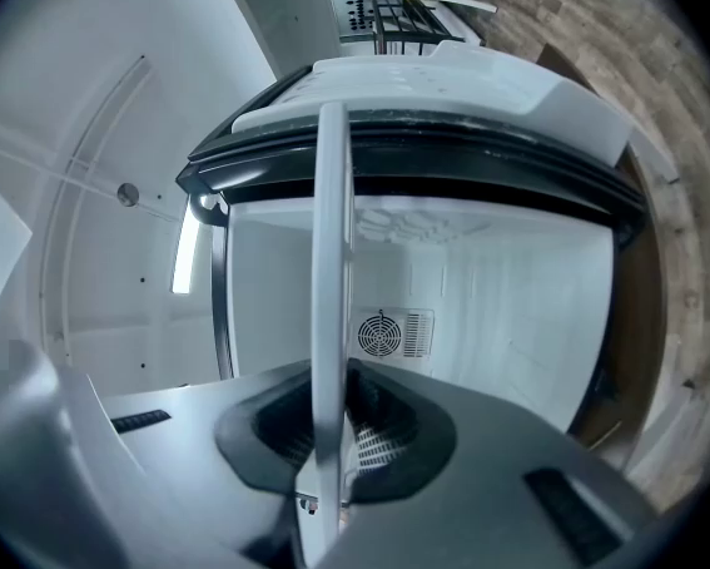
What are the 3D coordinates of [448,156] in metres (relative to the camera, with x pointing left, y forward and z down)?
(-0.057, 0.091, -0.074)

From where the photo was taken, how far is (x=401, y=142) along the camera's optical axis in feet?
0.29

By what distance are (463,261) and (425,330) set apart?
0.14m

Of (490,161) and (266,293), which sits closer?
(490,161)

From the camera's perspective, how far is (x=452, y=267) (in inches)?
12.12

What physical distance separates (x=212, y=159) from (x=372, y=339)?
0.34 metres

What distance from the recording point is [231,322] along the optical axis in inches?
6.14

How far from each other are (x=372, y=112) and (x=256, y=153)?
0.251ft

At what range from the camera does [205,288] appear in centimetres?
254.0

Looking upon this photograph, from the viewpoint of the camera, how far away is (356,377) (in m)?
0.09

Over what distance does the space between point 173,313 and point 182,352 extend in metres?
0.61

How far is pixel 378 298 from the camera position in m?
0.34

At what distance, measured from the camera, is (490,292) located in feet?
0.97

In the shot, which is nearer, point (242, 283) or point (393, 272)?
point (242, 283)

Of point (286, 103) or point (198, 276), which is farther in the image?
point (198, 276)

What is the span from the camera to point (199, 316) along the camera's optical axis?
2.43 m

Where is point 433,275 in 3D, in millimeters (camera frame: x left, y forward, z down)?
(-137, 317, -15)

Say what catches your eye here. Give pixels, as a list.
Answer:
- shelf [329, 292]
